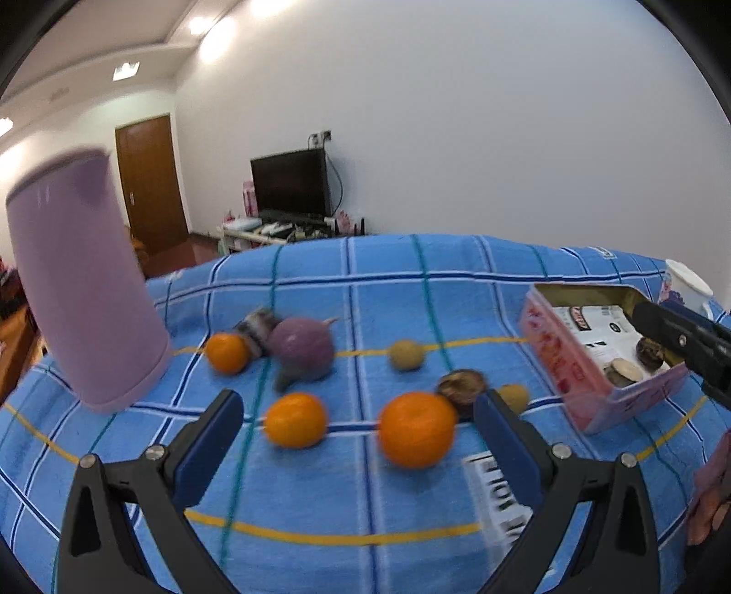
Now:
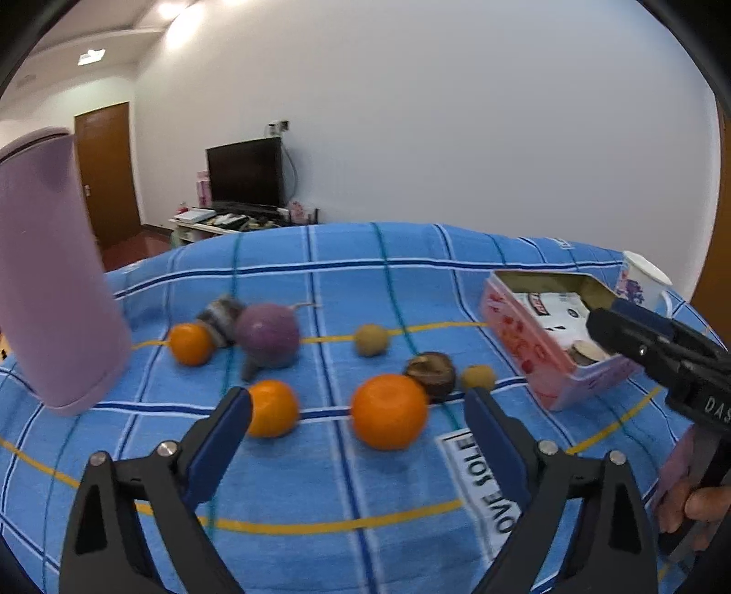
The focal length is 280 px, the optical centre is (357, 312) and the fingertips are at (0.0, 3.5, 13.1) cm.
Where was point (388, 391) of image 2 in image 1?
[416, 408]
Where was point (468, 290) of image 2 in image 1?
[508, 304]
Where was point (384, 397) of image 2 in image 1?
[412, 414]
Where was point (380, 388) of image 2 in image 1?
[409, 404]
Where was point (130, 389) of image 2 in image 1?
[167, 393]
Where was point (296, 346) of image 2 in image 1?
[330, 359]
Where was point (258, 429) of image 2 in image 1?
[283, 439]
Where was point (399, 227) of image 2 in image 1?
[438, 239]
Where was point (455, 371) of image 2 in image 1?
[489, 389]
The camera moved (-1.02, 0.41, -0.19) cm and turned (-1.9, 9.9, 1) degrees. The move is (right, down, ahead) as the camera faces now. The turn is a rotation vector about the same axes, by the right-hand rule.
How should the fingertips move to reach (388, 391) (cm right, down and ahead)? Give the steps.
Match in image 1: (416, 408)
Lens distortion: too large to triangulate
Depth by eye ≈ 15.5 cm
Right of the camera = (x - centre x) * depth / focal length = (388 - 357) * 15.5 / 280 = 1.7 cm
Down from the camera = (y - centre y) * depth / focal length = (391 - 312) * 15.5 / 280 = 4.4 cm
Offset = (right, down, depth) - fingertips = (1.7, 4.4, 15.5) - (0.0, 3.5, 13.1) = (1.7, 0.9, 2.4) cm
Would closing now pinch that exact spot? no
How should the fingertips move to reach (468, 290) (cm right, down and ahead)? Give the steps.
Match in image 1: (508, 304)
Lens distortion: too large to triangulate
Depth by eye ≈ 30.0 cm
Right of the camera ≈ 12.6 cm
Down from the camera ≈ -2.6 cm
Offset = (right, down, depth) - fingertips = (12.6, -2.6, 30.0) - (0.0, 3.5, 13.1) = (12.6, -6.1, 16.9) cm
Would closing now pinch that exact spot? no
